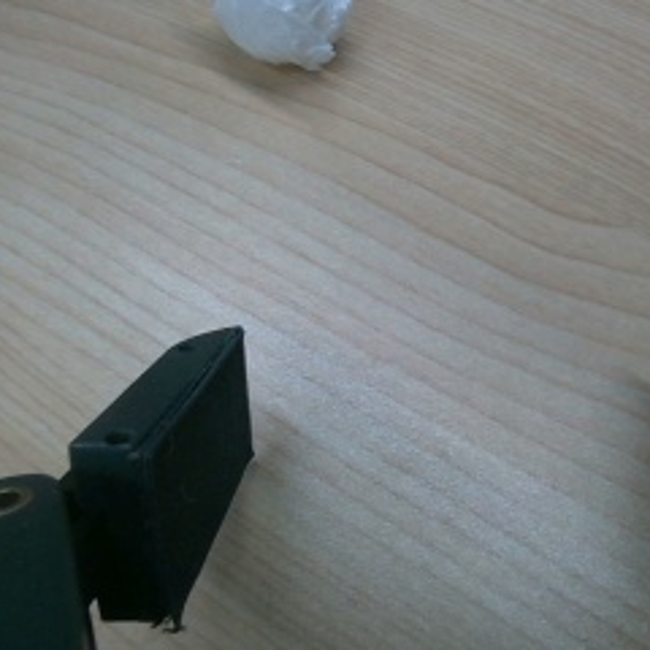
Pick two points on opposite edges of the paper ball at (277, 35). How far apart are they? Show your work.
Real span ≈ 2.6 cm
Edges: (228, 35), (339, 35)
Span in the image = 339 - 228 = 111 px
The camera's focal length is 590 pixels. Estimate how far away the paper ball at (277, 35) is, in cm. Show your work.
Distance from the camera = focal length · real span / span in the image = 590 · 2.6 / 111 = 13.8 cm
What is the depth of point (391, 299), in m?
0.123
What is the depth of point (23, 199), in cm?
13.7
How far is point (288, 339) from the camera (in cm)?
12.0
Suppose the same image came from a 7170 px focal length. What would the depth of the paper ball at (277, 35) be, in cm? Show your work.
Distance from the camera = focal length · real span / span in the image = 7170 · 2.6 / 111 = 167.9 cm
